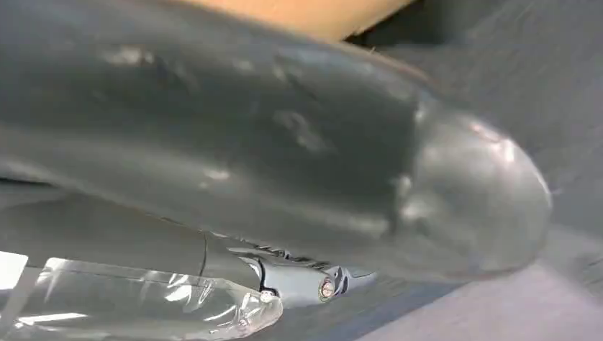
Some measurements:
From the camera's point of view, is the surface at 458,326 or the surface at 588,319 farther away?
the surface at 588,319

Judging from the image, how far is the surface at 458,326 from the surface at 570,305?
0.74 m

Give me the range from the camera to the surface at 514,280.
1.46 m

